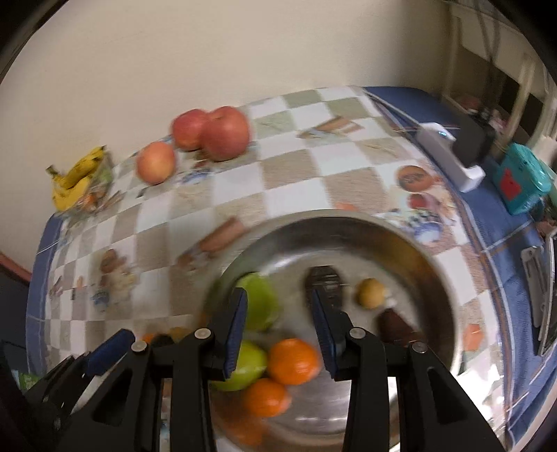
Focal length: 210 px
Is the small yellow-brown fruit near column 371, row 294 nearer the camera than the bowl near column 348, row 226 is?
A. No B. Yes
B.
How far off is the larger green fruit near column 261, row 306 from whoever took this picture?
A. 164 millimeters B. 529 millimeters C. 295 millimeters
A.
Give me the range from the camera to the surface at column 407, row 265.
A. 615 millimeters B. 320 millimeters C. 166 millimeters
C.
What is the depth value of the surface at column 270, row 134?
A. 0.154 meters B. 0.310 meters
B.
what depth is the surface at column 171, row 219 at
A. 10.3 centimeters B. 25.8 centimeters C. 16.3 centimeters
B.
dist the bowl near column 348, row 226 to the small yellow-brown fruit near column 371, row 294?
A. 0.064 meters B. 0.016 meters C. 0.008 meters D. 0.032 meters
A.
